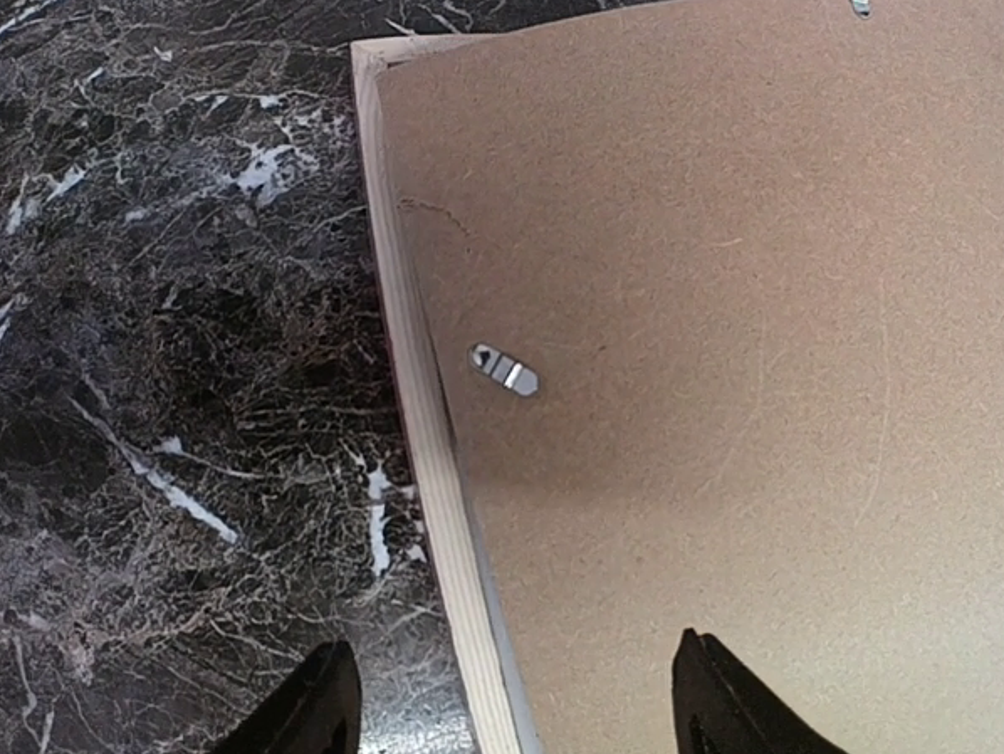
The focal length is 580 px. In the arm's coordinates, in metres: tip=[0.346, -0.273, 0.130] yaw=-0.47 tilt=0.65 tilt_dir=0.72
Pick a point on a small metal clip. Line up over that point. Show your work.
Small metal clip: at (494, 363)
Spot straight below the gripper: (434, 568)
Error right in the image ≈ 0.017 m
Error up in the image ≈ 0.070 m
Image right, in the arm's axes = (cos(yaw), sin(yaw)) = (cos(-0.47), sin(-0.47)) = (0.892, -0.453)
Image up, in the arm's axes = (-sin(yaw), cos(yaw)) = (0.453, 0.892)
Move = error right * image right + error up * image up = 0.017 * (0.892, -0.453) + 0.070 * (0.453, 0.892) = (0.047, 0.055) m
Target = tip + move = (0.346, -0.273) + (0.047, 0.055) = (0.393, -0.218) m
Distance to move = sqrt(0.047^2 + 0.055^2) = 0.072 m
Lined up before the move (within 0.02 m)? 0.072 >= 0.02, so no
